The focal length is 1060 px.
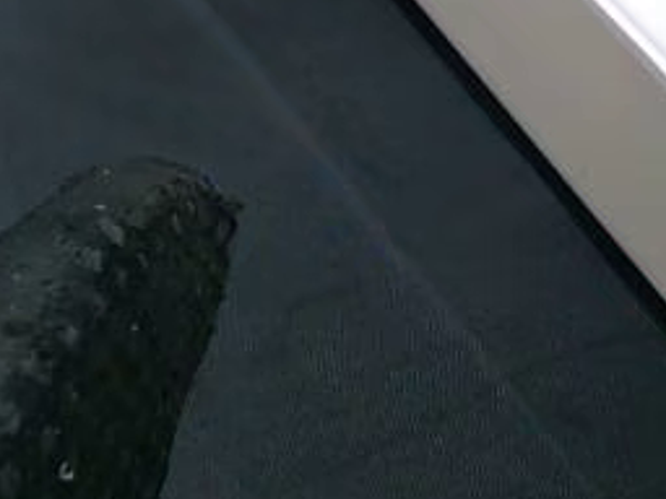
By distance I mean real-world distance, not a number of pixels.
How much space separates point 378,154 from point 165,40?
4.6 cm

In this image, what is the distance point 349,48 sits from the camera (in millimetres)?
212

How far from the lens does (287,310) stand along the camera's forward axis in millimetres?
166

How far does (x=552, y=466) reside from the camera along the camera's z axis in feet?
0.522

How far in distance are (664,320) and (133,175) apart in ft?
0.395

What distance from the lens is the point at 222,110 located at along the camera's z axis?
19.1 centimetres

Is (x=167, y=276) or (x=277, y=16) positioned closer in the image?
(x=167, y=276)

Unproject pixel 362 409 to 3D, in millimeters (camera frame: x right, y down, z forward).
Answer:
(5, 23, 158)

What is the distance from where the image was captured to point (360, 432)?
0.155 metres

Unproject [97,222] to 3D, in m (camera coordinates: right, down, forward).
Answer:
(-0.018, -0.002, 0.083)

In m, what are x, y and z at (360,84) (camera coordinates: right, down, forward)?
(0.005, -0.033, 0.206)

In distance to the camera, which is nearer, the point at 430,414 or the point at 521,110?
the point at 430,414

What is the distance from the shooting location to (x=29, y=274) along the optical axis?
77 millimetres

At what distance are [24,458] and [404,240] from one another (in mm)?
118

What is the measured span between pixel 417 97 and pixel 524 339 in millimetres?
58

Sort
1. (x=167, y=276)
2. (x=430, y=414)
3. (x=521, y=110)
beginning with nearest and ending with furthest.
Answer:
(x=167, y=276) → (x=430, y=414) → (x=521, y=110)

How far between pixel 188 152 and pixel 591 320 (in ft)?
0.245

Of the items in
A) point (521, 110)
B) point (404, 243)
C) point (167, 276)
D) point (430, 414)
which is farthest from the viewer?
point (521, 110)

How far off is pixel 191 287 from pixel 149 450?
1.5 centimetres

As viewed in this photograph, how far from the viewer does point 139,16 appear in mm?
202

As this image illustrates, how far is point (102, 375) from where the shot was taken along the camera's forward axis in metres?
0.077

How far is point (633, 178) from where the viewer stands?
19.1cm
